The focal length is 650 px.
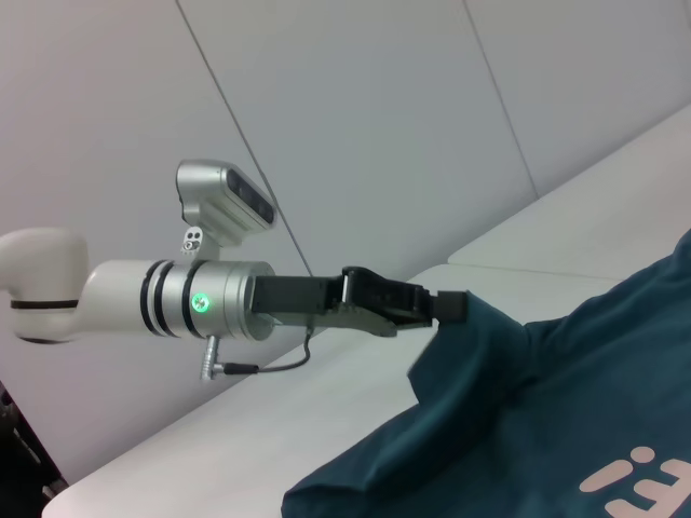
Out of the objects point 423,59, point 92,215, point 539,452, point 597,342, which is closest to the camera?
point 539,452

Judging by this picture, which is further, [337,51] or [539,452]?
[337,51]

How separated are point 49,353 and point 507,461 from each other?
1.980 feet

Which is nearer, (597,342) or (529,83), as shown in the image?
(597,342)

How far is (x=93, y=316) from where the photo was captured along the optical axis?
0.49 m

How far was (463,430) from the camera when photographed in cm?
48.7

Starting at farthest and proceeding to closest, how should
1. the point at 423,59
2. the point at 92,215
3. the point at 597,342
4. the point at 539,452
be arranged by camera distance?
1. the point at 423,59
2. the point at 92,215
3. the point at 597,342
4. the point at 539,452

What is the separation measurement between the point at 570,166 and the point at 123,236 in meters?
0.69

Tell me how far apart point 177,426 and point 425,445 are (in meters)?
0.45

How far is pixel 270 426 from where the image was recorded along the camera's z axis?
69.2 cm

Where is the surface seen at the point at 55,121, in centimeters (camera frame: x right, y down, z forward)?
(-34.9, -16.6, 77.9)

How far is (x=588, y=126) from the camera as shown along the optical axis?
1.06 metres

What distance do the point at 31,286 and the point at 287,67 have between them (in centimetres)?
49.4

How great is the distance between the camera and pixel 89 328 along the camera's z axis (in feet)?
1.64

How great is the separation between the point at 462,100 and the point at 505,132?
89mm

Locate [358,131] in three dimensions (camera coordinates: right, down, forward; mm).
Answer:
(10, -185, 923)

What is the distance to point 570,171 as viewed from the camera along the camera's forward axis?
106.1 cm

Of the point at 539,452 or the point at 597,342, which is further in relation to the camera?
the point at 597,342

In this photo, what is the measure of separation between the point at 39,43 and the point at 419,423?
0.62 m

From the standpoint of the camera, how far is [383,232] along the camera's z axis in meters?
0.96

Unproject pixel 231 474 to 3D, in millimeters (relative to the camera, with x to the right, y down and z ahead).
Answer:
(-115, 205, 634)

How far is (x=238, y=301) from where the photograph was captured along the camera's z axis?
458mm

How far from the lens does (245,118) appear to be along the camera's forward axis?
2.837 feet
